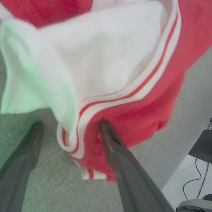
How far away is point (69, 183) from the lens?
0.10 meters

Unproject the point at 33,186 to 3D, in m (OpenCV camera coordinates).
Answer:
(-0.046, 0.052, 0.086)

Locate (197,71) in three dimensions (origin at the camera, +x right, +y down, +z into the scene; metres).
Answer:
(0.116, -0.045, 0.211)

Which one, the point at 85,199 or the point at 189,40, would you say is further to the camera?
the point at 189,40

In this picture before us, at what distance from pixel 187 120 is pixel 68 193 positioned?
174mm

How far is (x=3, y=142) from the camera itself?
0.07 meters

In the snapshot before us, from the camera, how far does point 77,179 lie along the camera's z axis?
0.355 ft

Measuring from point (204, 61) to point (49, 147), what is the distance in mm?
231

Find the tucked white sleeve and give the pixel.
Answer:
[97, 59]

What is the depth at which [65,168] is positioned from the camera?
101 mm

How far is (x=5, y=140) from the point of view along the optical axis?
71 mm

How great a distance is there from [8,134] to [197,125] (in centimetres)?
25.0

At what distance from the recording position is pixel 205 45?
0.655 feet

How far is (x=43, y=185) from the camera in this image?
0.298 ft

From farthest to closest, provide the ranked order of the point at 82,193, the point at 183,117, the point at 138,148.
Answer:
the point at 183,117, the point at 138,148, the point at 82,193

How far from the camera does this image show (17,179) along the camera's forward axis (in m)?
0.06
